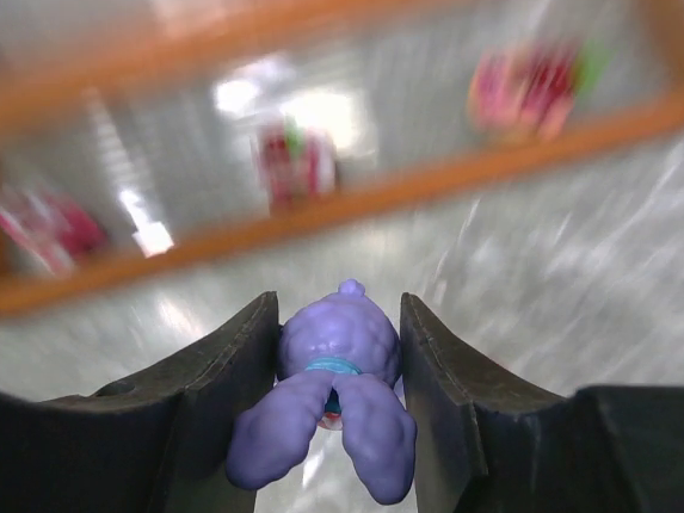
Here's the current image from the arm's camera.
The additional distance from the camera to the spot at pixel (x=254, y=16), beyond the spot at pixel (x=359, y=352), is 2.0in.
The additional distance from the camera to the spot at pixel (x=639, y=245), beyond the spot at pixel (x=203, y=433), is 8.5in.
distance from the spot at pixel (x=649, y=100) to the spot at pixel (x=203, y=433) is roughly 13.5in
From the viewpoint of this photo, the spot at pixel (x=213, y=154) is 13.3in away.
Measured point to point, the spot at pixel (x=213, y=154) and the spot at pixel (x=254, y=16) are 7.0in apart.
